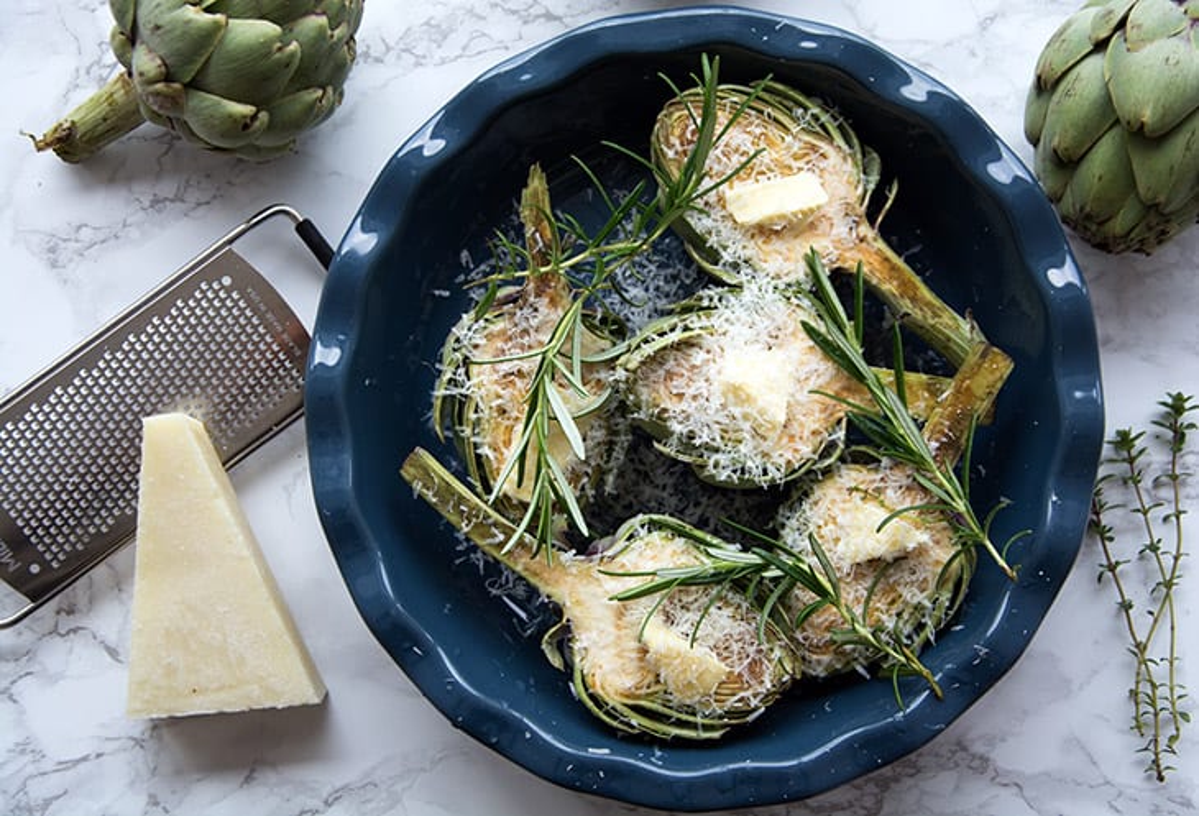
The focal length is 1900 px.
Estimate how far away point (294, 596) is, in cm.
69.2
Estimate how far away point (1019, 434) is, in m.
0.65
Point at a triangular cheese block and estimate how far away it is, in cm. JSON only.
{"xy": [204, 591], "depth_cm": 67.7}
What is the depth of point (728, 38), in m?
0.63
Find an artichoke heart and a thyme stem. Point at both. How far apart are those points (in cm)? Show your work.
Artichoke heart: pixel (636, 637), depth ≈ 62.9 cm
Thyme stem: pixel (1163, 563), depth ≈ 68.0 cm
Offset in the image plane ≈ 19.0 cm
Depth offset = 68.0 − 62.9 = 5.1 cm
Distance = √(offset in the image plane² + depth offset²) = √(19.0² + 5.1²) = 19.7 cm
